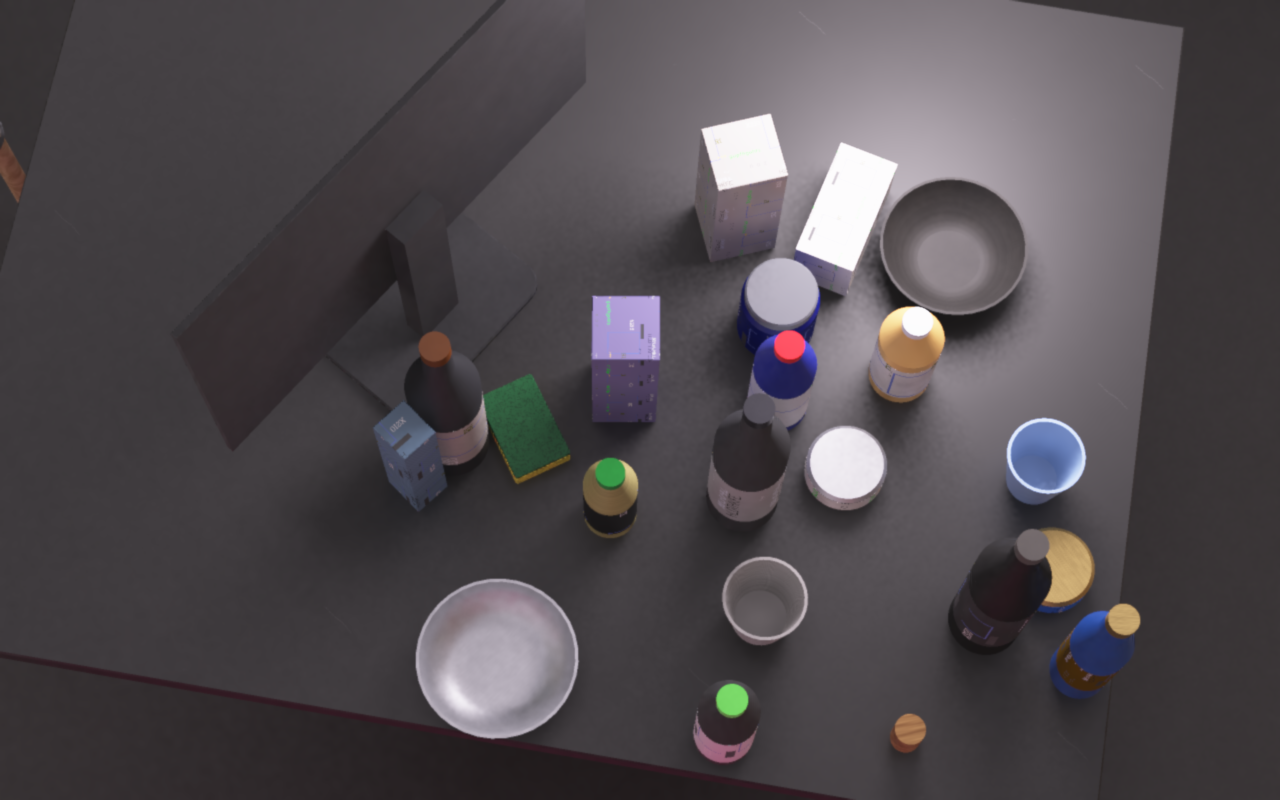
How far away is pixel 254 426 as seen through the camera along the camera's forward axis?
239.9 centimetres

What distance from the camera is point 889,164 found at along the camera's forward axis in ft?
8.45

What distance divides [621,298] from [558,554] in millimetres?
298

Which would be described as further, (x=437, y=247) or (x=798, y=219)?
(x=798, y=219)

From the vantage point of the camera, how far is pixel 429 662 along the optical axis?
2.45 metres

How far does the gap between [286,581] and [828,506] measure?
57.3 centimetres

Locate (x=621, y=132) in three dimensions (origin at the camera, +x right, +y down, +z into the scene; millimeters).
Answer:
(-21, -297, 2665)

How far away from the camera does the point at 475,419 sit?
2406mm

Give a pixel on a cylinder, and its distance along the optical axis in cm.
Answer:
(907, 733), 241.2 cm

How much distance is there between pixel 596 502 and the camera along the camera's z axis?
2.42 metres

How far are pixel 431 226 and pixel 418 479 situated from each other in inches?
10.44

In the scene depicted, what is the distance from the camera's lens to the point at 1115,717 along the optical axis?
338.1 cm

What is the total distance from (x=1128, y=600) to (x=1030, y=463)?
3.145ft

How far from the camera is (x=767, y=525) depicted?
252.5 centimetres

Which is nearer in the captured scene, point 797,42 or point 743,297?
point 743,297

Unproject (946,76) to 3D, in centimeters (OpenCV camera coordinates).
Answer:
(34.4, -36.3, 269.2)

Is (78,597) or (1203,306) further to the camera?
(1203,306)

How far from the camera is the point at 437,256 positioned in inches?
95.42
